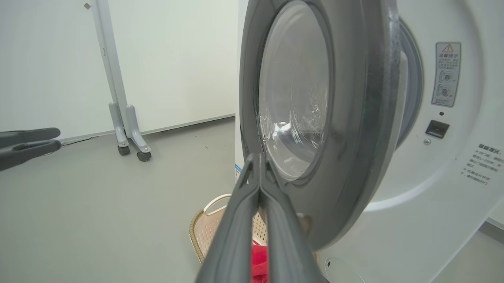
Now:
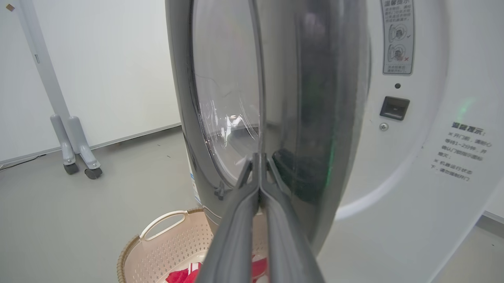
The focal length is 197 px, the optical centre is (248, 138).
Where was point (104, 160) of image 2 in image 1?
[151, 145]
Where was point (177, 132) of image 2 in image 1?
[210, 126]
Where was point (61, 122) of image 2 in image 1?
[118, 108]
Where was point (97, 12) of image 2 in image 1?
[157, 13]
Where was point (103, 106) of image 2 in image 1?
[152, 97]
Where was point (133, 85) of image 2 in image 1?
[178, 80]
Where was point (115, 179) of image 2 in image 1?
[162, 163]
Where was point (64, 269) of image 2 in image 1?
[127, 234]
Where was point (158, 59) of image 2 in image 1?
[202, 59]
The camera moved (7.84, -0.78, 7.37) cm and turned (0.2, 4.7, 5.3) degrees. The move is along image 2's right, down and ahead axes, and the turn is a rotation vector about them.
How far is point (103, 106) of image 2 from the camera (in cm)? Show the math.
Same point in image 1: (152, 97)
Lens distortion: small
Corrected for the turn = (152, 97) rotated by (-0.2, -4.7, -5.3) degrees = (128, 106)
Parallax in x = 128 - 103 = 25 px
Pixels from centre = 128 - 248 = -120 px
Depth = (focal length * move right - pixels from centre * move ahead) / parallax = (197 * 7.84 - (-120) * 7.37) / 25 = (1544.48 - (-884.4)) / 25 = 2428.88 / 25 = 97.2 cm
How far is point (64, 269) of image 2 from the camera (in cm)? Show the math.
Same point in image 1: (127, 234)
Lens distortion: too large to triangulate
Depth by eye ≈ 43.5 cm
